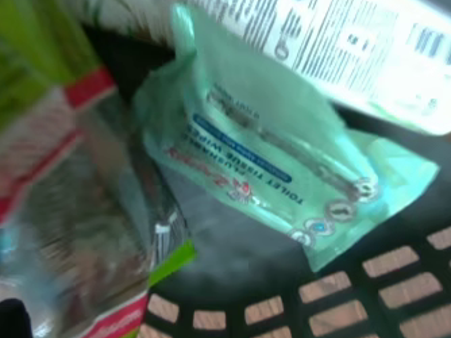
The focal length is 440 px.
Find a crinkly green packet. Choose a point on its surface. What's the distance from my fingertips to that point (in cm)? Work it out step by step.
Where the fingertips would meet: pixel (245, 326), depth ≈ 9.5 cm
Crinkly green packet: pixel (243, 127), depth ≈ 18.4 cm
Ahead = object depth - fingertip depth = 18.4 - 9.5 = 8.9 cm
Right of the fingertips ≈ -0.2 cm
Down from the fingertips ≈ -5.2 cm
Total distance = √(ahead² + right² + down²) = √(8.9² + (-0.2)² + (-5.2)²) = 10.3 cm
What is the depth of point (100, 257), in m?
0.14
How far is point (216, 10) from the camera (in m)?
0.19
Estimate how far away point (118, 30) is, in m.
0.20
